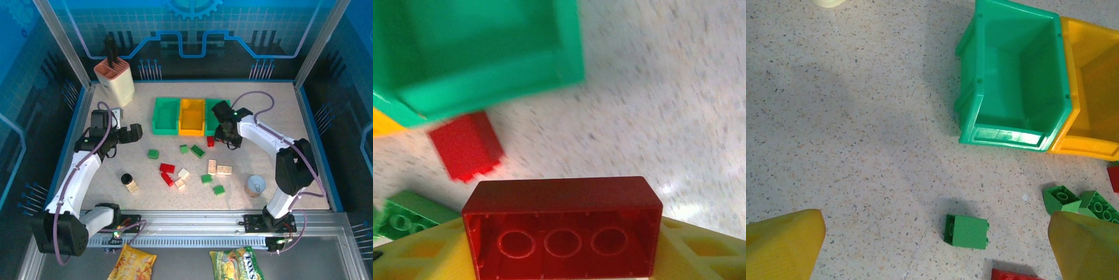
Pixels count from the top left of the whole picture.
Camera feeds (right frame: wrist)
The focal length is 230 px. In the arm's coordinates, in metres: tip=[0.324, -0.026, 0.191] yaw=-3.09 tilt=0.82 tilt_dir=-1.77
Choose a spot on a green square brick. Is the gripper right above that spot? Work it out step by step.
Green square brick: at (966, 231)
Where the gripper would land: (895, 216)
Gap right in the picture ≈ 0.073 m
Gap up in the picture ≈ -0.015 m
Picture right, in the arm's axes = (cos(yaw), sin(yaw)) = (cos(-3.09), sin(-3.09)) = (-0.999, -0.052)
Picture up, in the arm's axes = (-sin(yaw), cos(yaw)) = (0.052, -0.999)
Move = gap right · picture right + gap up · picture up = 0.073 · (-0.999, -0.052) + (-0.015) · (0.052, -0.999) = (-0.074, 0.011) m
New position = tip + move = (0.324, -0.026) + (-0.074, 0.011) = (0.250, -0.015) m
Distance to move = √((-0.074)² + 0.011²) = 0.075 m
Lined up (within 0.02 m)? 0.075 ≥ 0.02, so no
